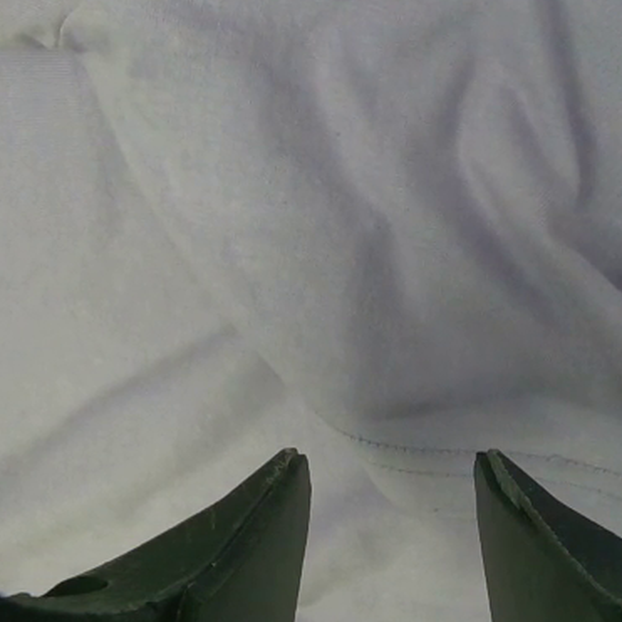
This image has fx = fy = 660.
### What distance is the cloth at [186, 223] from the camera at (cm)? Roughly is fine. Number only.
18

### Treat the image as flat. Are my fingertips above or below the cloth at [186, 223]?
below

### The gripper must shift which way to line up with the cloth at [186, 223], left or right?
left

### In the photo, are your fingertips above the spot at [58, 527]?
yes

